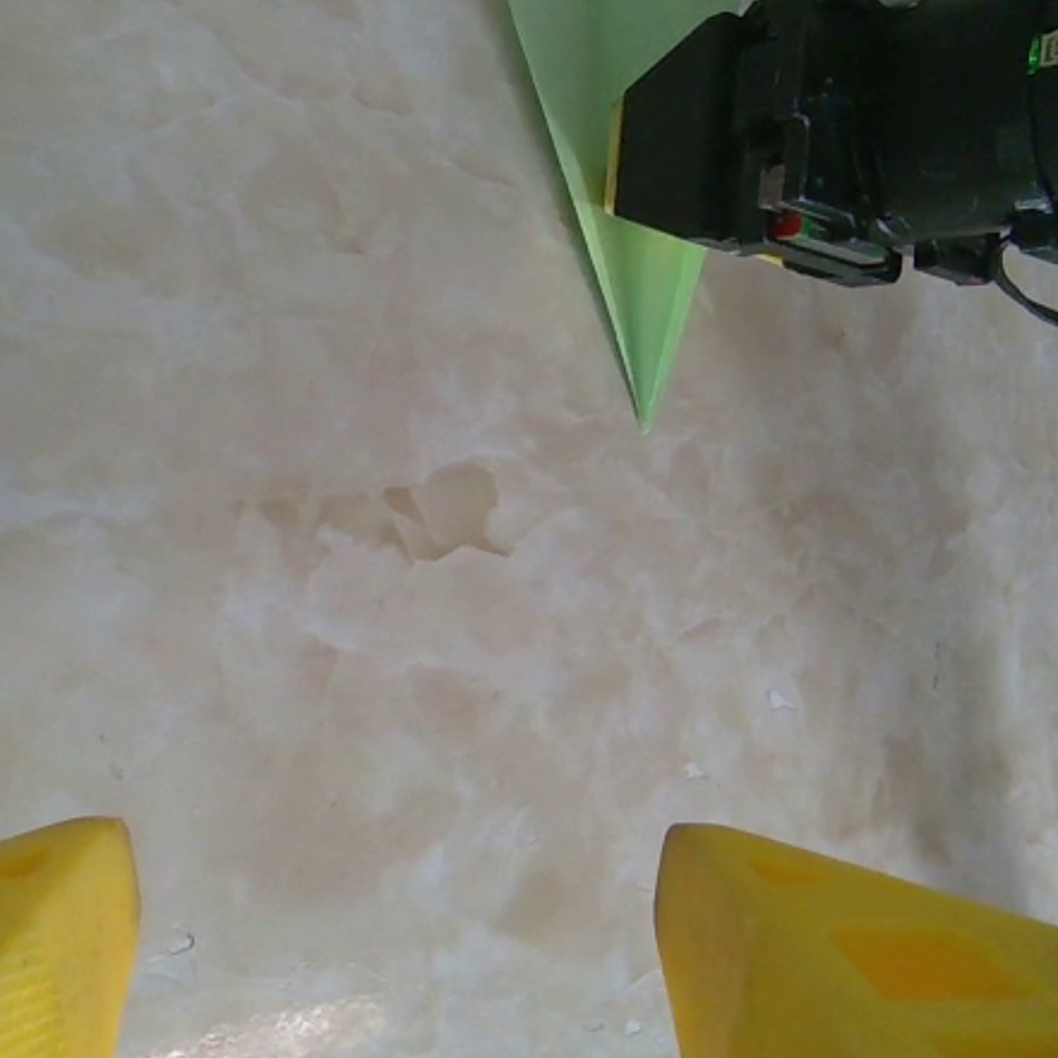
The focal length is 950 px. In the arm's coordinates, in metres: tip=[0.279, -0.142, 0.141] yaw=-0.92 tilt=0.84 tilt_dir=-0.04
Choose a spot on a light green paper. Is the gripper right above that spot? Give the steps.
Light green paper: at (600, 5)
Spot straight below the gripper: (36, 763)
Gap right in the image ≈ 0.165 m
Gap up in the image ≈ 0.243 m
Image right, in the arm's axes = (cos(yaw), sin(yaw)) = (cos(-0.92), sin(-0.92)) = (0.606, -0.796)
Image up, in the arm's axes = (-sin(yaw), cos(yaw)) = (0.796, 0.606)
Move = gap right × image right + gap up × image up = 0.165 × (0.606, -0.796) + 0.243 × (0.796, 0.606) = (0.293, 0.016) m
Target = tip + move = (0.279, -0.142) + (0.293, 0.016) = (0.572, -0.126) m
Distance to move = √(0.293² + 0.016²) = 0.293 m
Lined up (within 0.02 m)? 0.293 ≥ 0.02, so no
